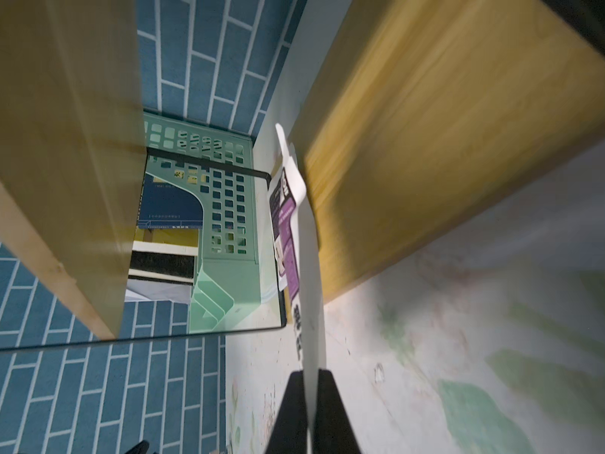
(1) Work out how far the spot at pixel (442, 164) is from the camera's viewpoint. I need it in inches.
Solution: It's roughly 5.1 inches from the lens.
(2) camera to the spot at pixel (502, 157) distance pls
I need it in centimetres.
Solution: I'd say 10.6 centimetres.
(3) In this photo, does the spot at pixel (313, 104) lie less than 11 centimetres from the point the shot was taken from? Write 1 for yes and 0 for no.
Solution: 0
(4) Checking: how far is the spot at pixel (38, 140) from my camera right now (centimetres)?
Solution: I'd estimate 8.3 centimetres.
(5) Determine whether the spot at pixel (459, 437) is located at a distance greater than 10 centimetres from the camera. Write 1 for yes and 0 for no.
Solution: 1
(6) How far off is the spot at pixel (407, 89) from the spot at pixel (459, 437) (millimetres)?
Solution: Estimated: 175 millimetres.
